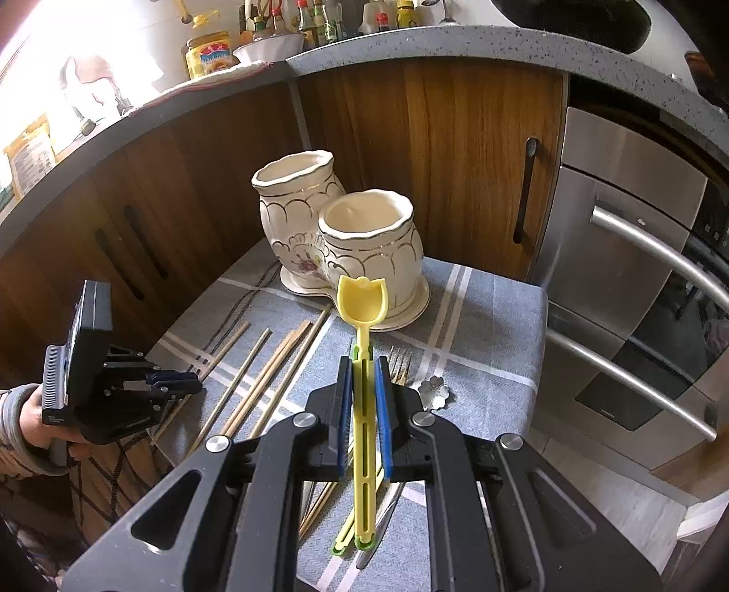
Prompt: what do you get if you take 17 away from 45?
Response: 28

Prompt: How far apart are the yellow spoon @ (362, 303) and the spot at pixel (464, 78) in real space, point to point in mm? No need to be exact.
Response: 320

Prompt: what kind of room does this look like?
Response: a kitchen

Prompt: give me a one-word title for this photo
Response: utensils

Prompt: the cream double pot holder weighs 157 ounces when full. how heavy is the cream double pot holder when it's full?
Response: 157 ounces

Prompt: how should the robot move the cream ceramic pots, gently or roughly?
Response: gently

